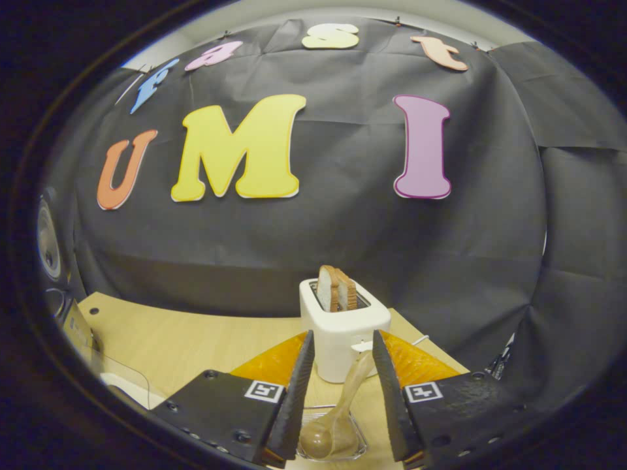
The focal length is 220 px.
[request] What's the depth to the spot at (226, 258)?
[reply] Roughly 49.8 cm from the viewpoint.
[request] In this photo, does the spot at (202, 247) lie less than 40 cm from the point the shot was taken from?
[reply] no
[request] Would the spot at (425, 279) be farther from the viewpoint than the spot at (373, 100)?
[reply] yes
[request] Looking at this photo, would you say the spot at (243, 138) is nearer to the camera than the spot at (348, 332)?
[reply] no
